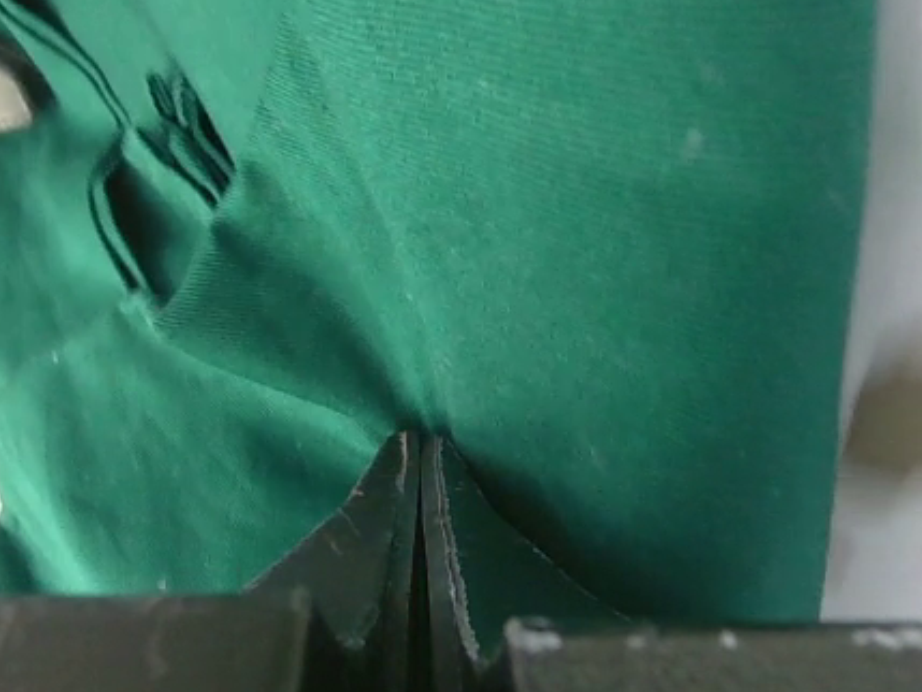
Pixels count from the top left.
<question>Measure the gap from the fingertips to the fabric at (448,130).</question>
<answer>approx 6.7 cm</answer>
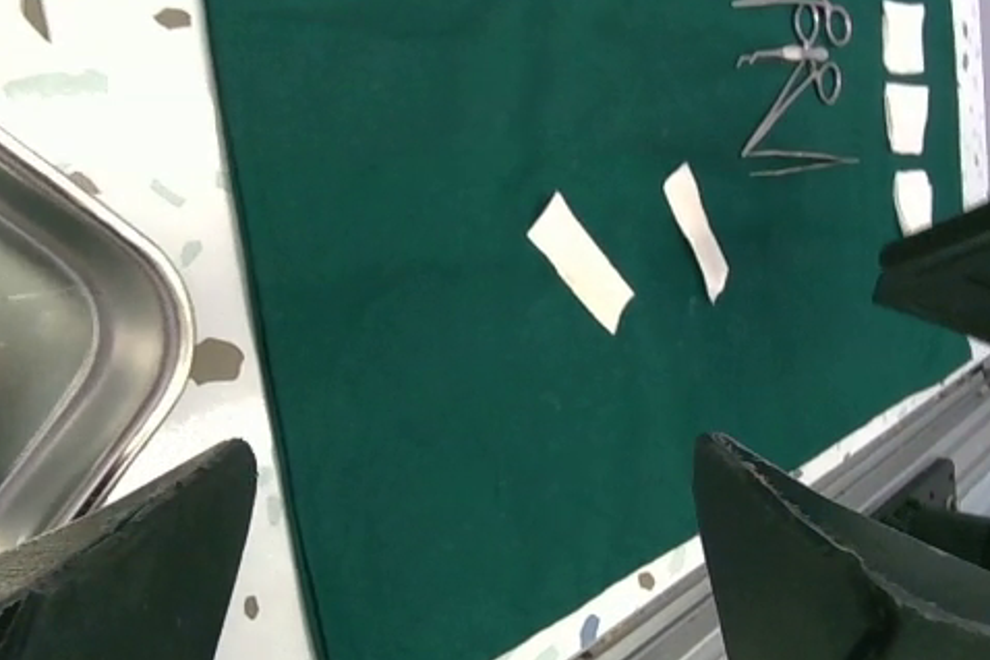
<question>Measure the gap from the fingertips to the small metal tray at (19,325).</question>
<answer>approx 13.7 cm</answer>
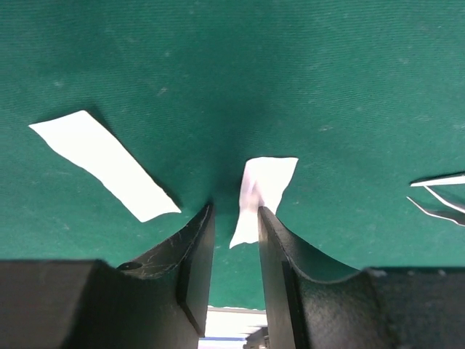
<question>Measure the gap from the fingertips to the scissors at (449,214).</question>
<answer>approx 13.0 cm</answer>
